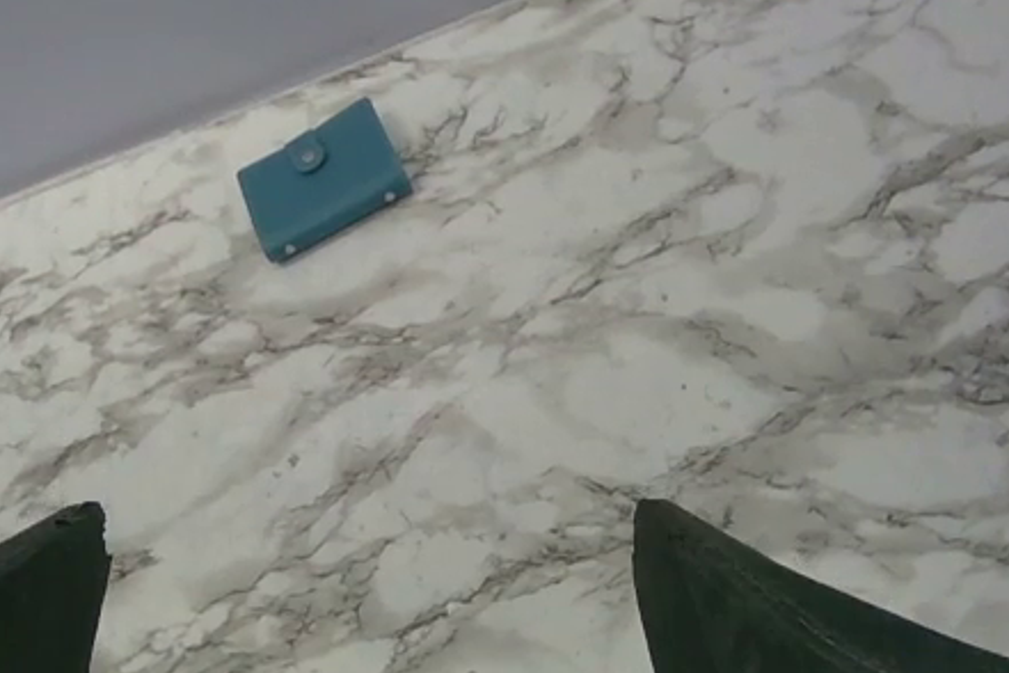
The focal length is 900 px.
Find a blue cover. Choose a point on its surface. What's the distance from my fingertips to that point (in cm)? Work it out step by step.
Where the fingertips would meet: pixel (365, 524), depth: about 14.9 cm
Blue cover: pixel (335, 172), depth: about 58.1 cm
Forward = object depth - fingertip depth = 58.1 - 14.9 = 43.2 cm
Right of the fingertips: about -3.7 cm
Down from the fingertips: about -17.1 cm
Total distance = sqrt(forward^2 + right^2 + down^2) = sqrt(43.2^2 + (-3.7)^2 + (-17.1)^2) = 46.6 cm
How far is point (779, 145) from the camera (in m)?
0.503
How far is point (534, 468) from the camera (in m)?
0.483
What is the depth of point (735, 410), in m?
0.456
